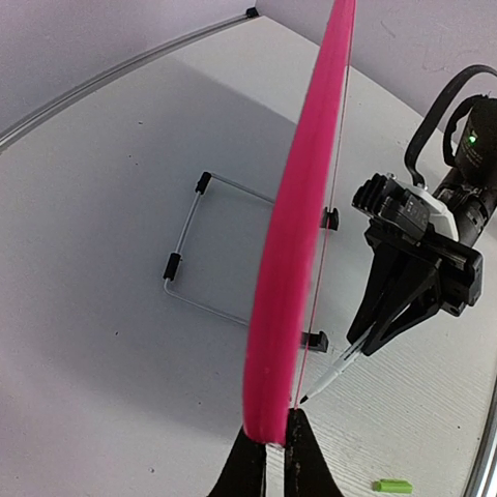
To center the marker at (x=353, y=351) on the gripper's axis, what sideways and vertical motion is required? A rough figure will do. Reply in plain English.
Shift 55 mm right and 96 mm down.
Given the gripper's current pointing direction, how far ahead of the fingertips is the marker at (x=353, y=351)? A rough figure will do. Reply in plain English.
131 mm or so.
